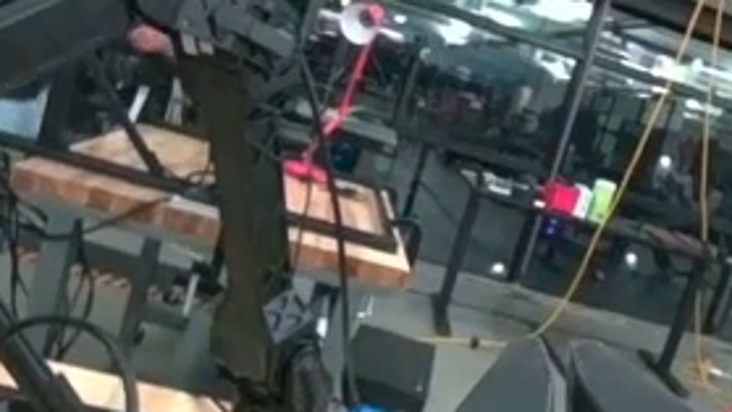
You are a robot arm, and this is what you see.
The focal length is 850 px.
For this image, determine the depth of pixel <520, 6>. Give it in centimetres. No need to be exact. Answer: 460 centimetres
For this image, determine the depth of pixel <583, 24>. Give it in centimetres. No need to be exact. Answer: 457 centimetres
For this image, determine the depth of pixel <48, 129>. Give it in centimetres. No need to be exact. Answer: 193 centimetres
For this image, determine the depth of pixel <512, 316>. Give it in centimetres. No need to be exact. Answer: 465 centimetres
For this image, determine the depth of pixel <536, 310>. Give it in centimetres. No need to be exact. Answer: 469 centimetres
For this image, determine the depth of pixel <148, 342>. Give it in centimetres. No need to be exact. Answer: 259 centimetres
